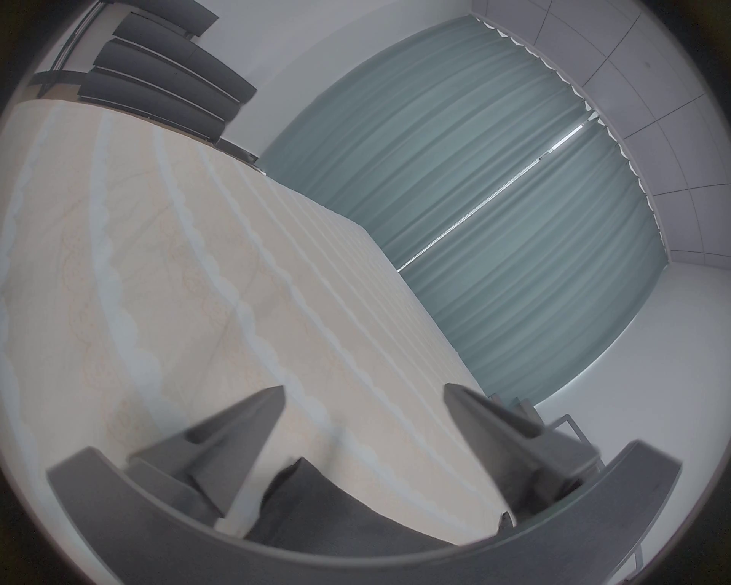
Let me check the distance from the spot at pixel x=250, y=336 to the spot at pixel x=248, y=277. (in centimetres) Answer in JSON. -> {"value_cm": 6.0}
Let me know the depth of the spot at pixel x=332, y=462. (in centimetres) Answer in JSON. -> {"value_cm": 10.7}
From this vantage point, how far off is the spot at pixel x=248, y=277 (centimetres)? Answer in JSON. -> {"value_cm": 15.9}
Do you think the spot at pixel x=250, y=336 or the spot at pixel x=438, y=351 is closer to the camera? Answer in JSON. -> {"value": "spot at pixel x=250, y=336"}
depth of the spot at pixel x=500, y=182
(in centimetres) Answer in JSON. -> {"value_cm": 109.9}
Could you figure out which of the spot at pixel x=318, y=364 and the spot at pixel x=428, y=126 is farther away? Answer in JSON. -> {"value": "spot at pixel x=428, y=126"}
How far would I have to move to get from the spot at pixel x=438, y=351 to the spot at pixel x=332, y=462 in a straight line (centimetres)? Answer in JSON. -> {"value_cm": 57.4}
